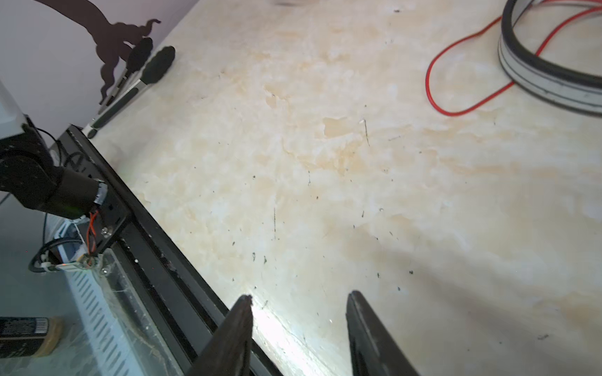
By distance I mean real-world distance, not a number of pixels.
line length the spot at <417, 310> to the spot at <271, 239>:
0.142 meters
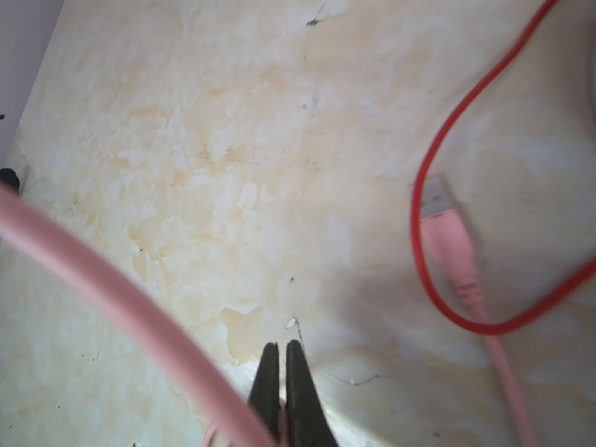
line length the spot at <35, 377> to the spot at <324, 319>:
0.305 meters
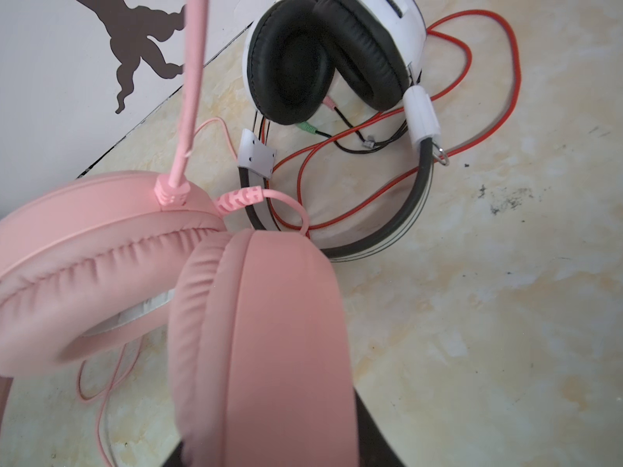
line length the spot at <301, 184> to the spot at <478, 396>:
0.205 meters
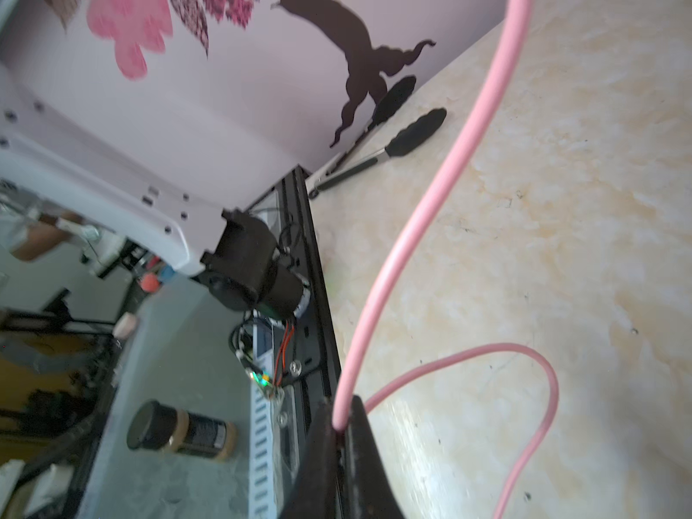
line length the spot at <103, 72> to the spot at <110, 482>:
0.597 meters
